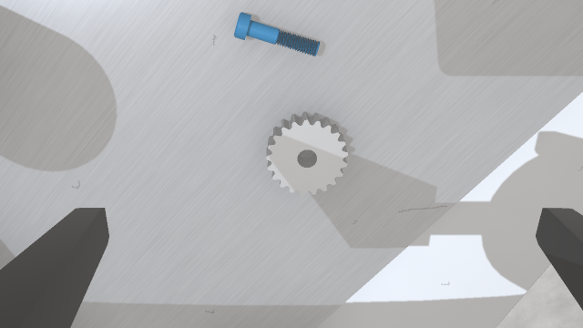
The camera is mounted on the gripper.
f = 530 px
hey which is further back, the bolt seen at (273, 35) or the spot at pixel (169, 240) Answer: spot at pixel (169, 240)
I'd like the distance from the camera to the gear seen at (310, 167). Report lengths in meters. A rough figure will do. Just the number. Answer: 0.21
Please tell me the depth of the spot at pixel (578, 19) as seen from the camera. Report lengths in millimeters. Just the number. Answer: 197
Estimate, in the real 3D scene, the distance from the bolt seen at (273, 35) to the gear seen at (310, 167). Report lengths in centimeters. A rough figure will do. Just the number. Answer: 5
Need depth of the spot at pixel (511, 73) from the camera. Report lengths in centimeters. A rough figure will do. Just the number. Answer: 21
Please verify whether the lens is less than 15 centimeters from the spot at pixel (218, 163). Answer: Nope.
